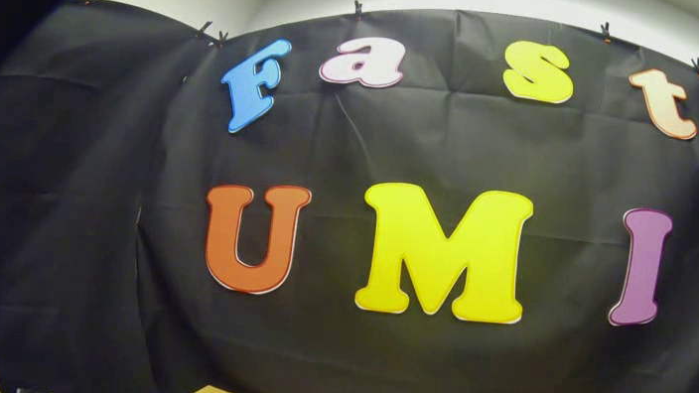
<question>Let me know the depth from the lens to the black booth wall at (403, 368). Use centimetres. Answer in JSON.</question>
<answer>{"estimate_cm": 59.7}</answer>
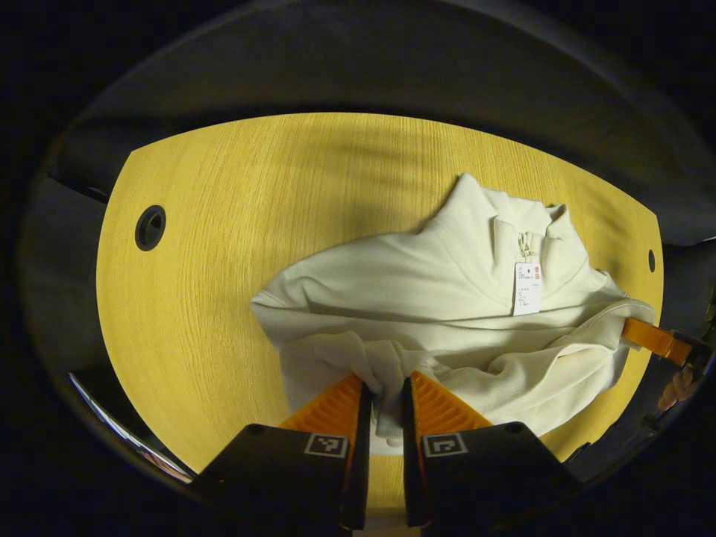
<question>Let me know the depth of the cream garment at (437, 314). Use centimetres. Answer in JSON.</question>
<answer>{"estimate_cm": 16.1}</answer>
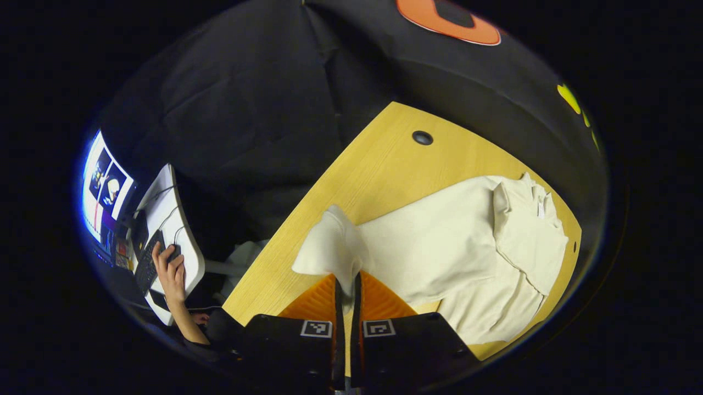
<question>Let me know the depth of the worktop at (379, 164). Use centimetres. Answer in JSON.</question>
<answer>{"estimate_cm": 36.4}</answer>
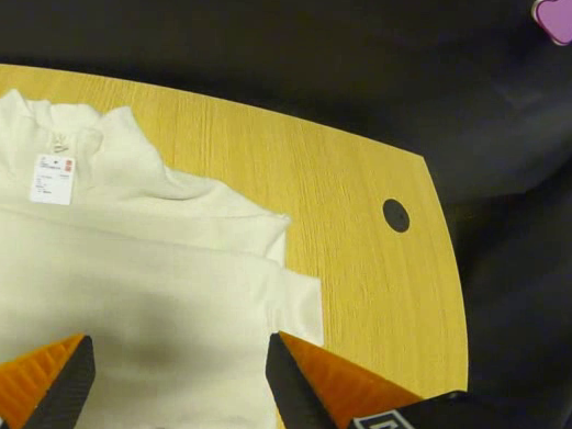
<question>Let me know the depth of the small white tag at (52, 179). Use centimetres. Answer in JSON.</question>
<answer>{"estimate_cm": 26.6}</answer>
